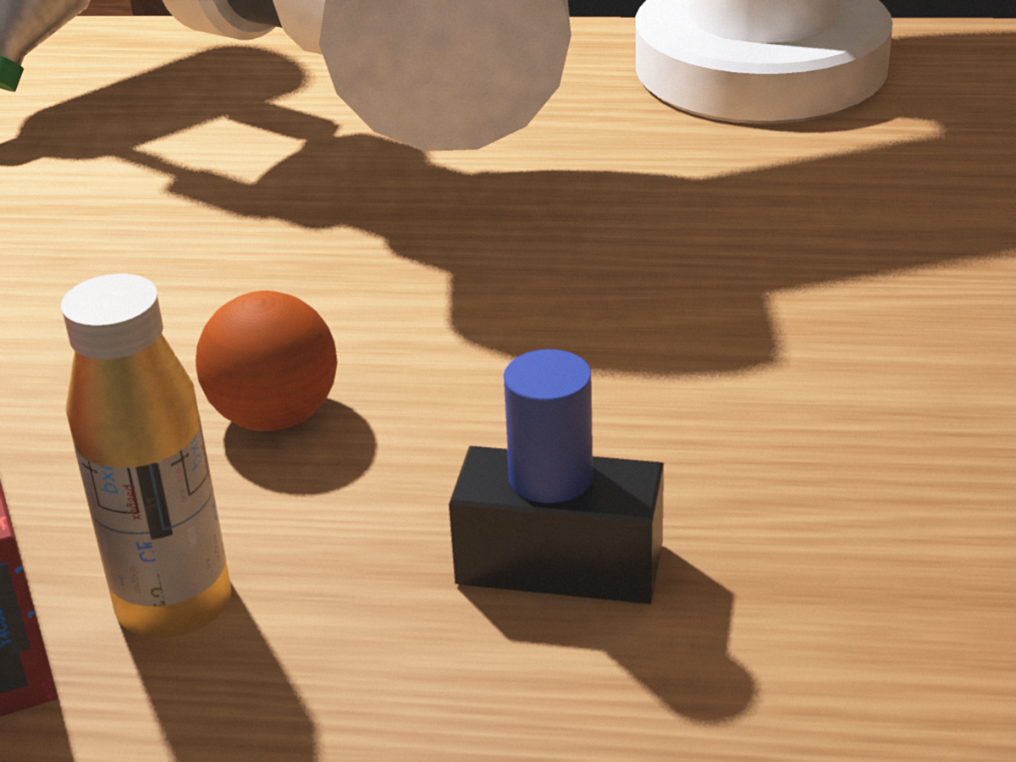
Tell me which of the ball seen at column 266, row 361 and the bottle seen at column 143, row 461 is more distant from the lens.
ball
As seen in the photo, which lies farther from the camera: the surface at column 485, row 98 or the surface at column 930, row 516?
surface at column 485, row 98
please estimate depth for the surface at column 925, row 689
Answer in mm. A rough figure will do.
547
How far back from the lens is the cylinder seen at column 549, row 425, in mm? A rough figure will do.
552
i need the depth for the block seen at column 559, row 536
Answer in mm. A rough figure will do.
574
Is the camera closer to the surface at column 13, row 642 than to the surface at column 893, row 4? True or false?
True
